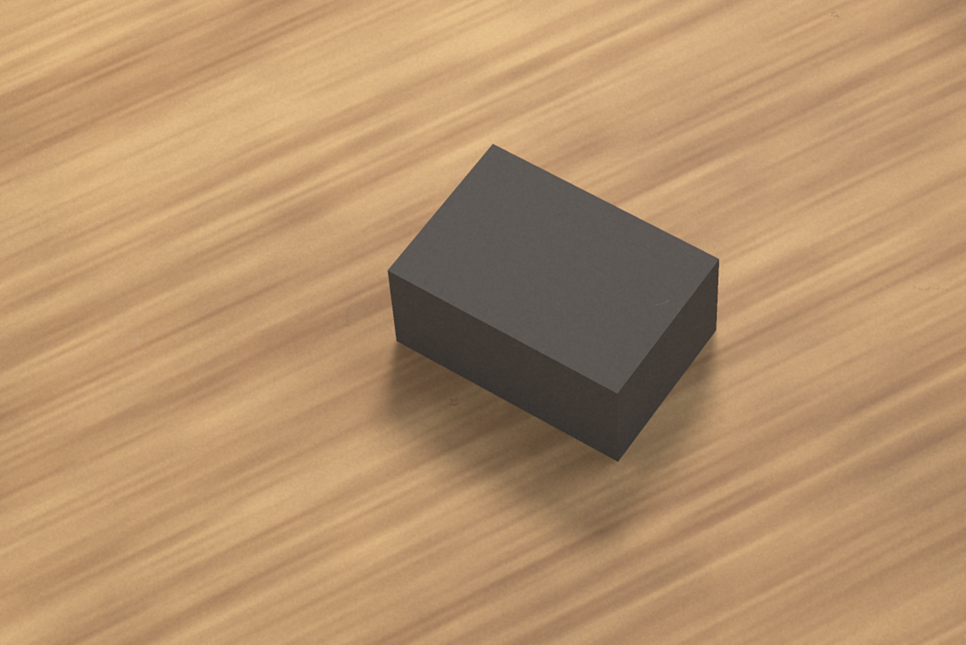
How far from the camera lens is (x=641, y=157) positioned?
28.20 inches

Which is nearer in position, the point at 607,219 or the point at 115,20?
the point at 607,219

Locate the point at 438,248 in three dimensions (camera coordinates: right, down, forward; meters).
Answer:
(-0.010, -0.018, 0.666)

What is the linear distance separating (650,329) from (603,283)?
1.7cm

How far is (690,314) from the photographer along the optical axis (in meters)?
0.662

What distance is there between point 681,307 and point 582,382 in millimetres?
29

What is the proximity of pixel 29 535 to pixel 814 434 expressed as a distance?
18.6 centimetres

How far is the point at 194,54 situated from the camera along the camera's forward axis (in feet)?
2.434

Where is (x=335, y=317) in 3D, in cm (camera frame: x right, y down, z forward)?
(-3.6, -0.1, 69.3)

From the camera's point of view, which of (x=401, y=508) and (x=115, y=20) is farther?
(x=115, y=20)

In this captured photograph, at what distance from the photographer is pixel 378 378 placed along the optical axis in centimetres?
68.2

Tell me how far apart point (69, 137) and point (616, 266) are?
0.157 metres

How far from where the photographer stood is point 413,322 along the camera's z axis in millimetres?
675

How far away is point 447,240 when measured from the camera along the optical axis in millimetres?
667

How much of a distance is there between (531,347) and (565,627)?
0.064 meters

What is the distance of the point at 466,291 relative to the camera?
659 mm

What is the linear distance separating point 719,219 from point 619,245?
49 mm

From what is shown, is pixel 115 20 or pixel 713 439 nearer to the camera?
pixel 713 439

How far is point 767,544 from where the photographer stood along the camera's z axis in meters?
0.652

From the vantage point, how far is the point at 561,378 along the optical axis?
65.2 cm

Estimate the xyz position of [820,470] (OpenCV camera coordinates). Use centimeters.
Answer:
(7.9, 3.5, 66.2)
